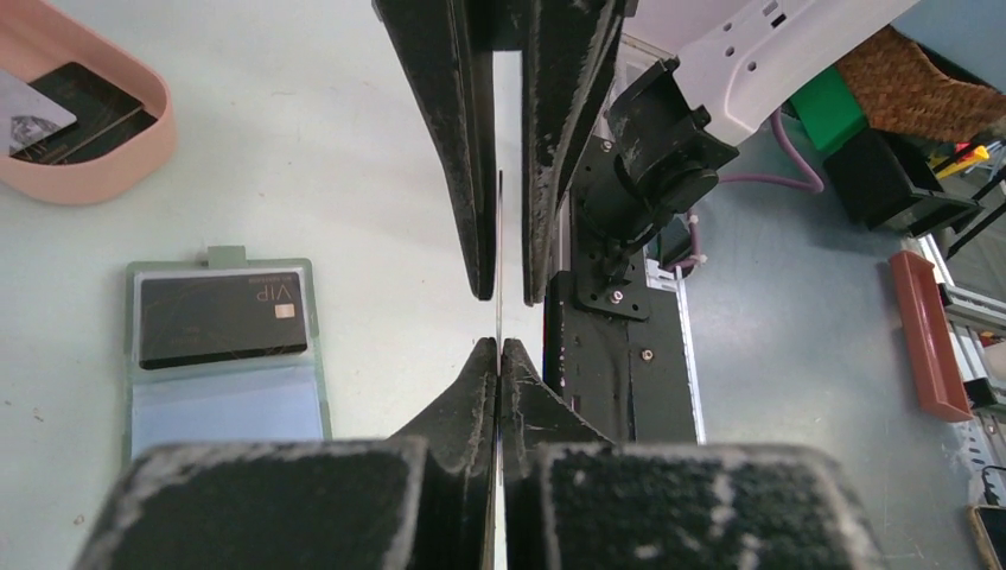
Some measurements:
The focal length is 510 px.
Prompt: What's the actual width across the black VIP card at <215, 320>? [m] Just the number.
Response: 0.052

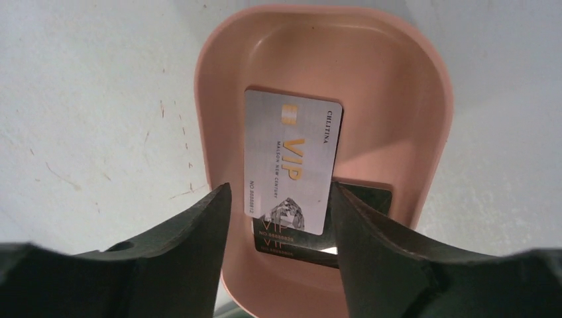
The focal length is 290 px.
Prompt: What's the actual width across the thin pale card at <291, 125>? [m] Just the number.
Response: 0.053

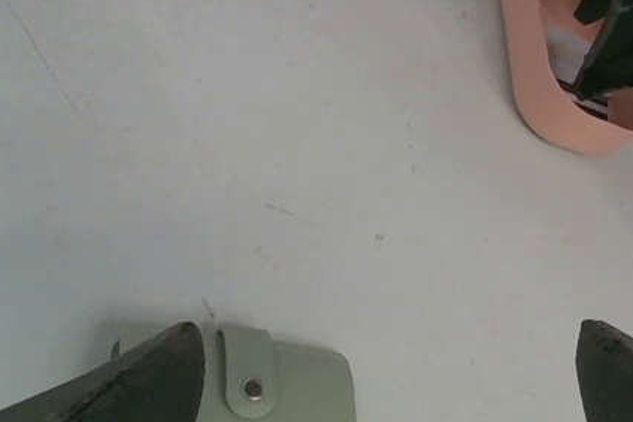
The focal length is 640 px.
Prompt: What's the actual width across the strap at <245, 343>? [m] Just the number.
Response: 0.020

